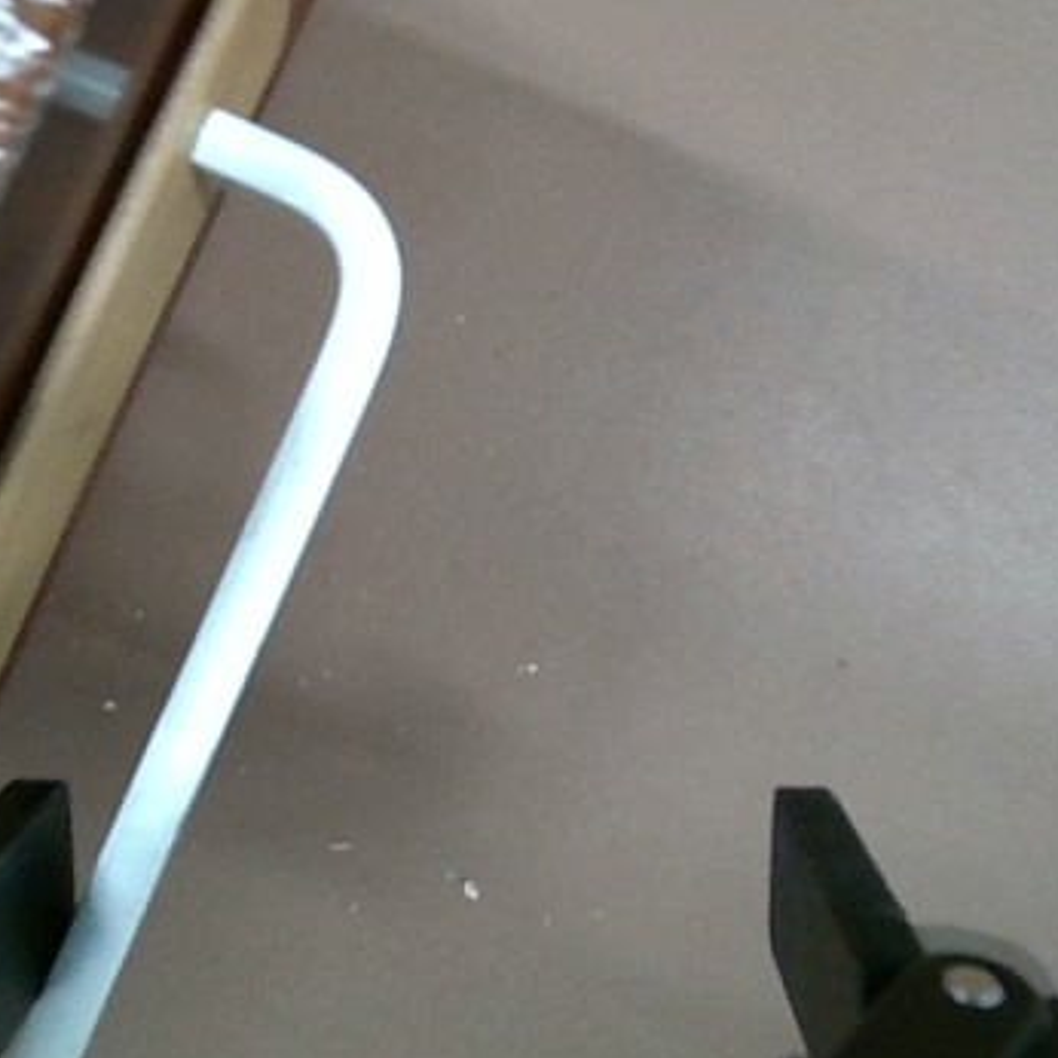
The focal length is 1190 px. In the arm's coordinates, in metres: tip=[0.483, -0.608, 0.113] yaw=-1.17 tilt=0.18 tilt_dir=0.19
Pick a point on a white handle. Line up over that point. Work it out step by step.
White handle: at (261, 570)
Where the gripper would land: (438, 706)
Offset right in the image ≈ -0.016 m
Offset up in the image ≈ 0.041 m
Image right, in the arm's axes = (cos(yaw), sin(yaw)) = (cos(-1.17), sin(-1.17)) = (0.390, -0.921)
Image up, in the arm's axes = (-sin(yaw), cos(yaw)) = (0.921, 0.390)
Move = offset right * image right + offset up * image up = -0.016 * (0.390, -0.921) + 0.041 * (0.921, 0.390) = (0.032, 0.031) m
Target = tip + move = (0.483, -0.608) + (0.032, 0.031) = (0.515, -0.577) m
Distance to move = sqrt(0.032^2 + 0.031^2) = 0.045 m
Lined up before moving (within 0.02 m)? 0.045 >= 0.02, so no
